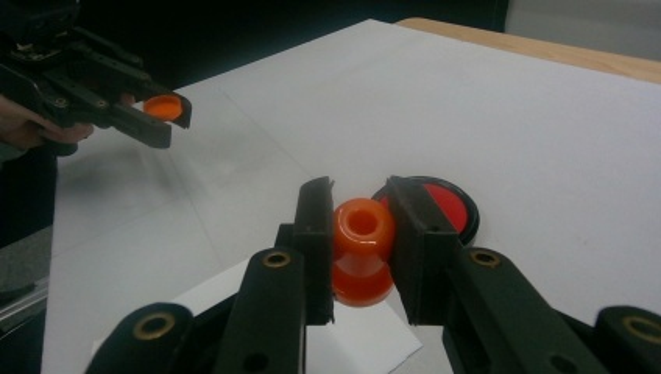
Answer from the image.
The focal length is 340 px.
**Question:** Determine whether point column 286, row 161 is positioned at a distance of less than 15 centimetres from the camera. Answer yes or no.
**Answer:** No.

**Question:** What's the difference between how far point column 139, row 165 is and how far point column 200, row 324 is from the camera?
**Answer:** 26.7 centimetres farther.

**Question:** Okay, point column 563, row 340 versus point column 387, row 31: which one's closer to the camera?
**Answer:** Closer: point column 563, row 340

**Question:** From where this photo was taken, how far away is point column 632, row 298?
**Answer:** The camera is 16.2 centimetres from point column 632, row 298.

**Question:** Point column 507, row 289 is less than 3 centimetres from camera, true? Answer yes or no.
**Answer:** No.

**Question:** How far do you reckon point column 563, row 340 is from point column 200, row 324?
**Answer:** 6.1 centimetres or so.

